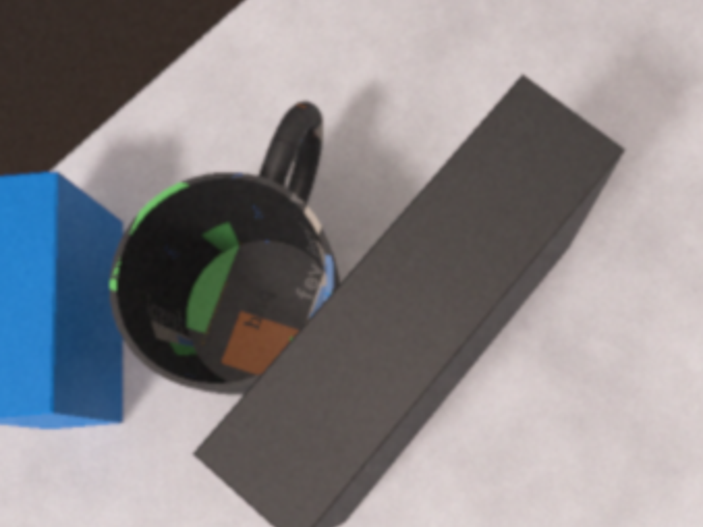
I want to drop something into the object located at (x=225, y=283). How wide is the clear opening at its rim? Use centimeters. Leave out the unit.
6.9
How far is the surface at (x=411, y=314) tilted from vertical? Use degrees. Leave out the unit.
90
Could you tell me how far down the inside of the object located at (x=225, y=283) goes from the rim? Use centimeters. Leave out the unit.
6.3
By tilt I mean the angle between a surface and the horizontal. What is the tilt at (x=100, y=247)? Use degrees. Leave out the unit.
90
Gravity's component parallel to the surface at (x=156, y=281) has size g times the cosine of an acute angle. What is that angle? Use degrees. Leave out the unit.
4
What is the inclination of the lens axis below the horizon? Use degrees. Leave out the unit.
75
